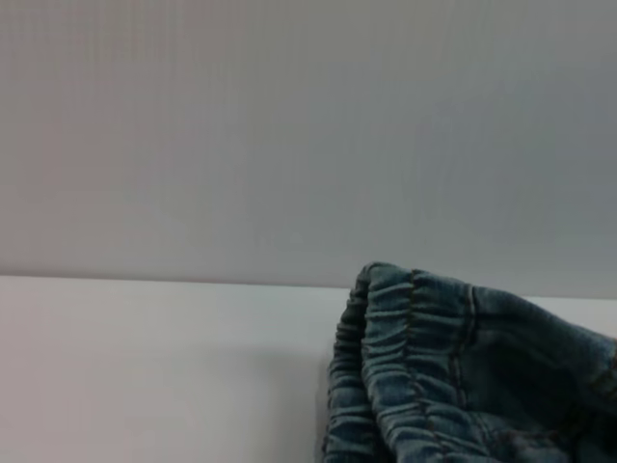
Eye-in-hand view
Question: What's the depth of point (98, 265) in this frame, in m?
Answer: About 0.338 meters from the camera.

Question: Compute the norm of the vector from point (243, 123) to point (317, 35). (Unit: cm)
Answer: Approximately 5.6 centimeters.

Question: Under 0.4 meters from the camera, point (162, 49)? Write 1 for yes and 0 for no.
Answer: 1

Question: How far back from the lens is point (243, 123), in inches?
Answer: Roughly 11.4 inches from the viewpoint.

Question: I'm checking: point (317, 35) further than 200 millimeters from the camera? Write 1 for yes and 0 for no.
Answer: 1

